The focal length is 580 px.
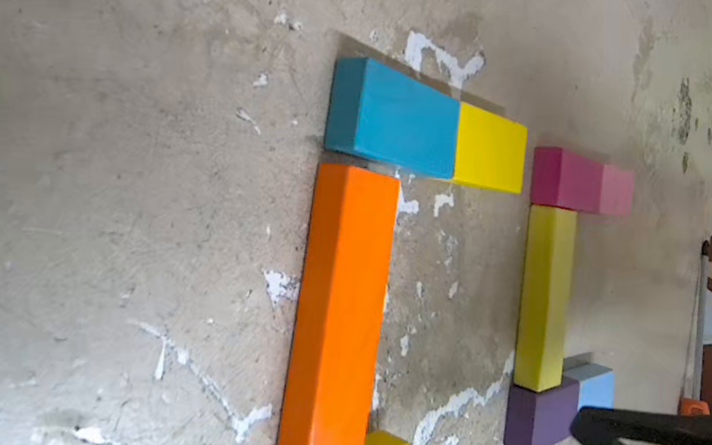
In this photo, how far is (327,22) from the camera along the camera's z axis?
0.629 feet

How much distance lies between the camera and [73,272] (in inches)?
5.36

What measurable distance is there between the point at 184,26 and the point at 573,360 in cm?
32.9

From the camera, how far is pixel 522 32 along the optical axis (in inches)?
11.73

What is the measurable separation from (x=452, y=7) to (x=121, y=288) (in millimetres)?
175

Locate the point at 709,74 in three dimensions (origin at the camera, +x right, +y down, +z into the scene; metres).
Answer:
(0.355, -0.144, 0.614)

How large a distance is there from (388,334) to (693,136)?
47.3 cm

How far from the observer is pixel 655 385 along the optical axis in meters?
0.547

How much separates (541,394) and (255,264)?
20.2 centimetres

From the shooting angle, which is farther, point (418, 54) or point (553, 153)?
point (553, 153)

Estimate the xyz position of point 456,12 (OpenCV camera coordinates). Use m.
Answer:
(0.043, -0.086, 0.251)

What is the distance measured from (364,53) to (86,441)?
143 mm

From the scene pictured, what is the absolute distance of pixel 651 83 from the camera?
1.548ft

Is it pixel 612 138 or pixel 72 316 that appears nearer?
pixel 72 316

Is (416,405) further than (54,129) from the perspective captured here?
Yes

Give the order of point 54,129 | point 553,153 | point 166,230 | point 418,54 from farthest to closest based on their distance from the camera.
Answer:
point 553,153 → point 418,54 → point 166,230 → point 54,129

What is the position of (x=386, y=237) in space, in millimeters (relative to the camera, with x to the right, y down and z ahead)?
(10, 4, 205)

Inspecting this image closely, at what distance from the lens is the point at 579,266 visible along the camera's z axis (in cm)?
38.5

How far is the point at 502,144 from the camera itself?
26.2 cm

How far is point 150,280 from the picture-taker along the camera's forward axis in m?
0.152

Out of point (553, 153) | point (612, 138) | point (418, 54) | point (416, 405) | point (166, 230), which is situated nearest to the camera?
point (166, 230)

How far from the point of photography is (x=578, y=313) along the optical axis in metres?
0.392

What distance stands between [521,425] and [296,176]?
20.0 cm
